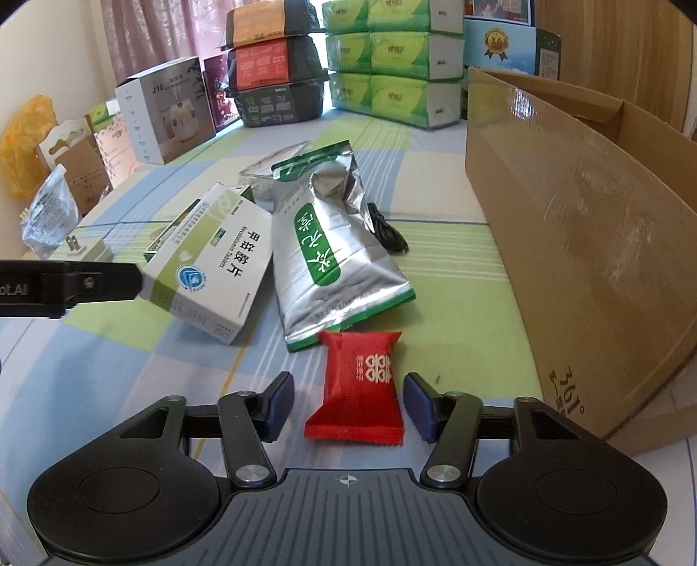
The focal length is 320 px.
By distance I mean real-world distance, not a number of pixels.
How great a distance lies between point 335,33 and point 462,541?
0.69 m

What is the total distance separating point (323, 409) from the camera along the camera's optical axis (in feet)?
0.49

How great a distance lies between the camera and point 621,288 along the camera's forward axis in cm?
8.4

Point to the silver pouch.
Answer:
(323, 257)

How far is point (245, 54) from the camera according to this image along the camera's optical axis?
44.5cm

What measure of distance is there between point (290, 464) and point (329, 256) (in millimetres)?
122

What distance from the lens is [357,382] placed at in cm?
14.9

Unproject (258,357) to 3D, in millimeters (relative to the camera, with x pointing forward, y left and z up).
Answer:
(192, 53, -34)

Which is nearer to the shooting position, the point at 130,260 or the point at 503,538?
the point at 503,538

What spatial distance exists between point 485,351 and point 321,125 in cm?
49.5

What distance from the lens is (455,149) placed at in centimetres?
39.9

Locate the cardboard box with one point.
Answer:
(588,244)

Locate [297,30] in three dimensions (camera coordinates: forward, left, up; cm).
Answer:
(41.1, 8.3, 46.1)

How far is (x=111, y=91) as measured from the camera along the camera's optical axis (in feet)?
4.16

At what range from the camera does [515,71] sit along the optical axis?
1.202 ft

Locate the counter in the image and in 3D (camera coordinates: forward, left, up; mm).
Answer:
[109, 392], at (175, 163, -63)

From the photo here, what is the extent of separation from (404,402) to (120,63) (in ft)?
7.05

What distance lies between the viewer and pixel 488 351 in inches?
7.04

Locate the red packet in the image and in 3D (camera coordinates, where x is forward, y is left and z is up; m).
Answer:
(360, 388), at (0.148, -0.006, -0.040)

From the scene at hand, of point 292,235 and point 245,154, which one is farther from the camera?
point 245,154

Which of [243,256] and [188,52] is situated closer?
[243,256]
